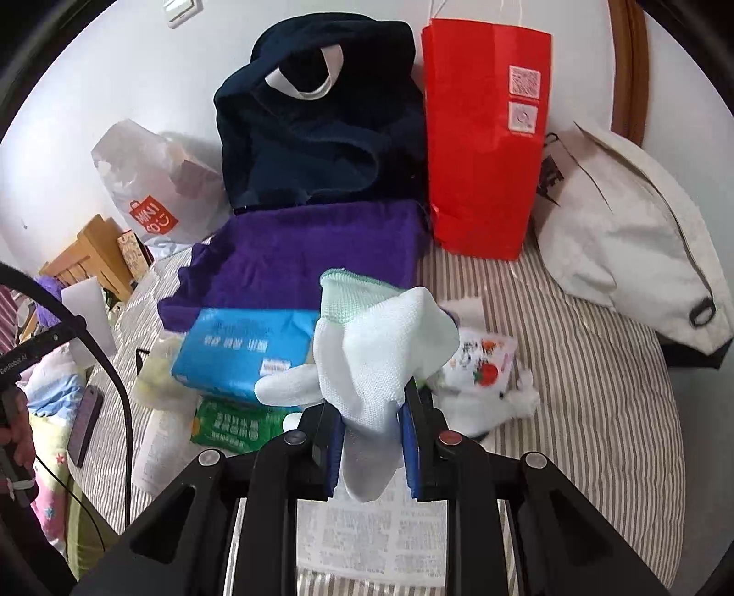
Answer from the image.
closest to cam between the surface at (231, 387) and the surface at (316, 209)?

The surface at (231, 387).

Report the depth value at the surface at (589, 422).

0.186m.

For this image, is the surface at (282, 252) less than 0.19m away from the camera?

No.

